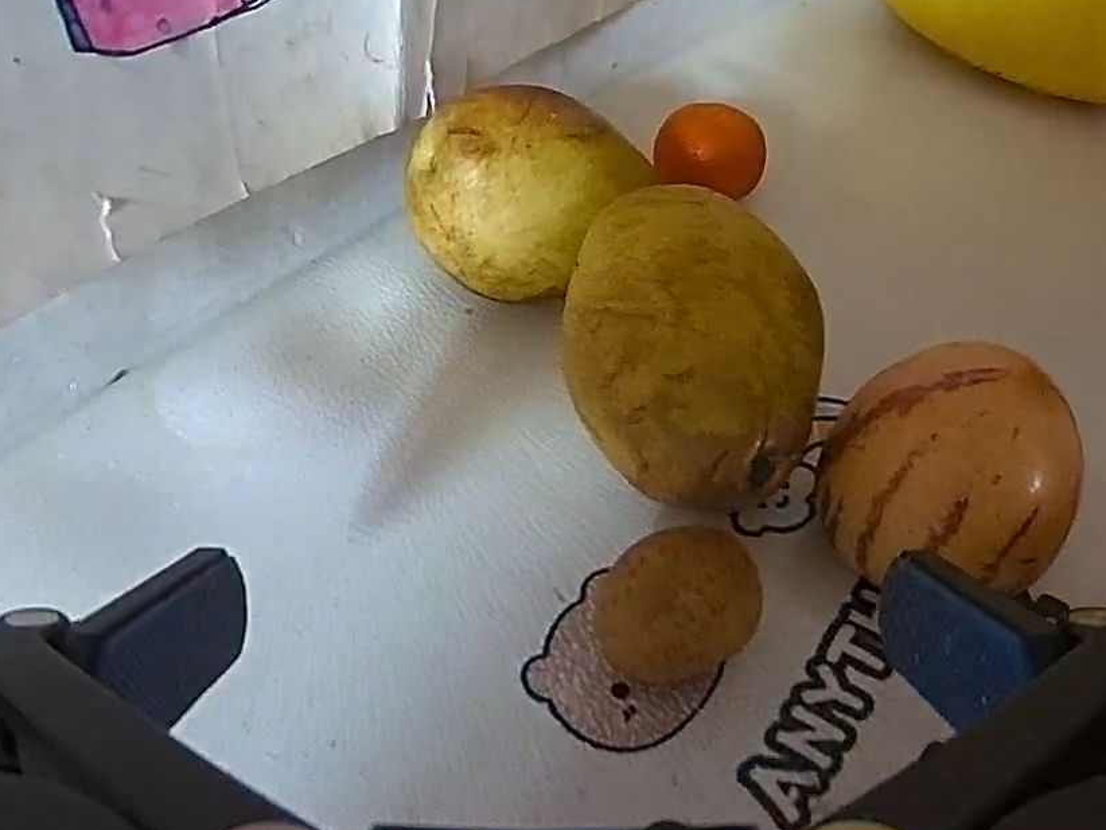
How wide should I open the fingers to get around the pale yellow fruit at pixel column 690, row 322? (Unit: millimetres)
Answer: Approximately 50 mm
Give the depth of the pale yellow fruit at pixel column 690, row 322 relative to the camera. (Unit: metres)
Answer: Approximately 0.18 m
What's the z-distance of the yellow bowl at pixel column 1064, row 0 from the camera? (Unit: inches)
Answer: Approximately 13 in
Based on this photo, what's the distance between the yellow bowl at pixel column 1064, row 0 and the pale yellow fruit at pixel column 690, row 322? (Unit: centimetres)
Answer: Approximately 25 cm
